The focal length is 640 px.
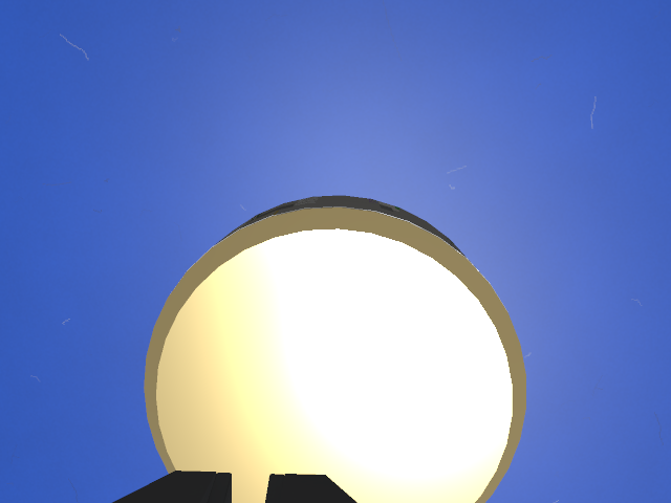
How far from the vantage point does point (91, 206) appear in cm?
16.7

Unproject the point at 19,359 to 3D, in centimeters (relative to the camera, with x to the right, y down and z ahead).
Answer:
(-8.8, 3.0, 17.6)

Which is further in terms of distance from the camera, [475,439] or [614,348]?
[614,348]

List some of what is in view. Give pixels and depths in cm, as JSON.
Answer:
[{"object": "can", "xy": [338, 358], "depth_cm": 13.6}]

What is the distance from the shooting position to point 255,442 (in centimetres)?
14.0

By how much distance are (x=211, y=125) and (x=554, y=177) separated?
0.088 meters

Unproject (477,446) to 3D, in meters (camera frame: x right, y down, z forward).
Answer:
(0.031, 0.042, 0.139)

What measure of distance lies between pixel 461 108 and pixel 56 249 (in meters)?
0.113

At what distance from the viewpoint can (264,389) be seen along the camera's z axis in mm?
138

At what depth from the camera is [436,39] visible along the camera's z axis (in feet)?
0.516

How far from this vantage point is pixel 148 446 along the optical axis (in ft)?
0.589

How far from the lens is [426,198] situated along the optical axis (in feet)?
0.539

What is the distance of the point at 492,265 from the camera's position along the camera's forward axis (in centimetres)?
16.7

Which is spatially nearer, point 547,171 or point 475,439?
point 475,439

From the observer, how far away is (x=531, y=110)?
160 mm

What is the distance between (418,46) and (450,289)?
63mm
